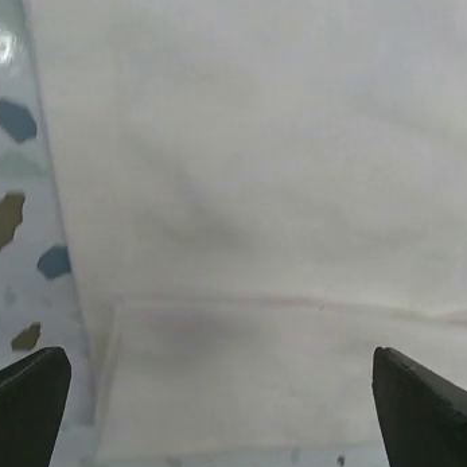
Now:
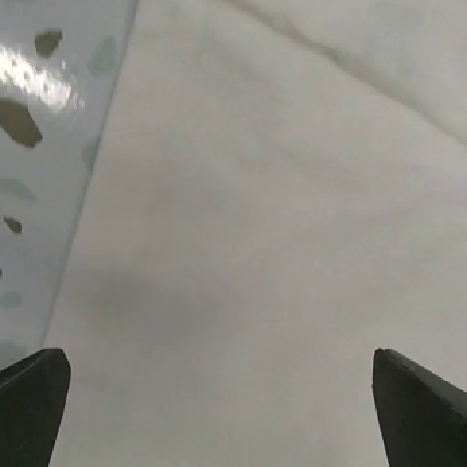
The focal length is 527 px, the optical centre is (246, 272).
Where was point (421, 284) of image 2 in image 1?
[324, 109]
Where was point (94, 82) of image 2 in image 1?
out of view
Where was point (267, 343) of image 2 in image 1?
[134, 211]
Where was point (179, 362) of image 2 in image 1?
[23, 251]
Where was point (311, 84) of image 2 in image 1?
out of view
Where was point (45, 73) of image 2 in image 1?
out of view
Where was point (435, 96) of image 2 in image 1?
out of view
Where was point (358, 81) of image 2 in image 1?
out of view
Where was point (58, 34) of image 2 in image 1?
out of view
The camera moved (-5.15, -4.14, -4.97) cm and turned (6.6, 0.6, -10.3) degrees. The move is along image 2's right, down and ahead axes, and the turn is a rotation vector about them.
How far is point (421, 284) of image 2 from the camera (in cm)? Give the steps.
In image 1: (324, 109)
Lens distortion: small
With the camera's turn undone = (324, 109) rotated by (-6.6, -0.6, 10.3) degrees = (338, 189)
Shift in y = 189 − 284 = -95 px
Pixels from centre = 189 − 272 = -83 px
Depth = (focal length × move down − pixels from centre × move ahead) ÷ shift = (527 × (-4.14) − (-83) × (-4.97)) ÷ (-95) = (-2181.78 − 412.51) ÷ (-95) = -2594.29 ÷ (-95) = 27.3 cm
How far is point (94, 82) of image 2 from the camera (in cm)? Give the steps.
In image 1: out of view, so can't triangulate
Estimated depth ≈ 21.0 cm
